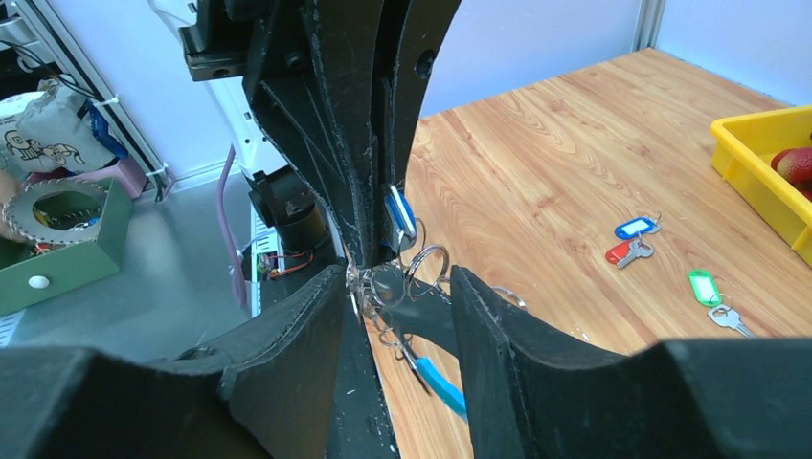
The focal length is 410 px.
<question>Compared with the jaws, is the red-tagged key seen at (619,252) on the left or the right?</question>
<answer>Right, no doubt.</answer>
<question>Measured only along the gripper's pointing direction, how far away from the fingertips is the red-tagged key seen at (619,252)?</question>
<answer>Still 20.2 cm.</answer>
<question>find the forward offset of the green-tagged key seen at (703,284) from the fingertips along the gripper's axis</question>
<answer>Approximately 14.7 cm.</answer>
